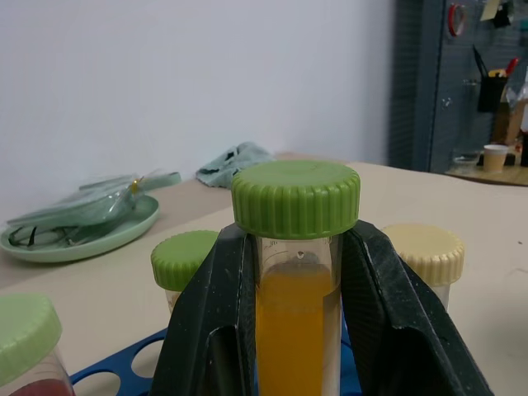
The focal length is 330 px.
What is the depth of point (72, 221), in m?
0.391
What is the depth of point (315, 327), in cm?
8.7
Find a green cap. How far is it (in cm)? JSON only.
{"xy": [285, 200], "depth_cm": 6.8}
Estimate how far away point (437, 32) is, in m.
0.987
